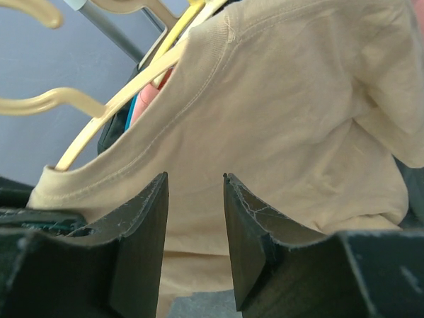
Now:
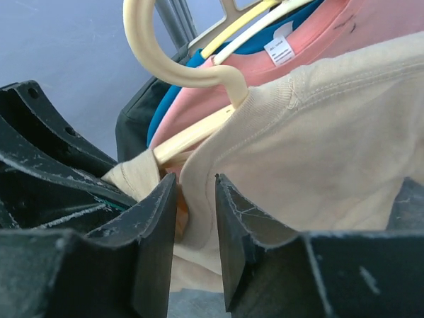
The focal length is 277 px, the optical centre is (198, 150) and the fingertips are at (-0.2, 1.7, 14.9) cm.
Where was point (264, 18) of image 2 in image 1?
[197, 17]
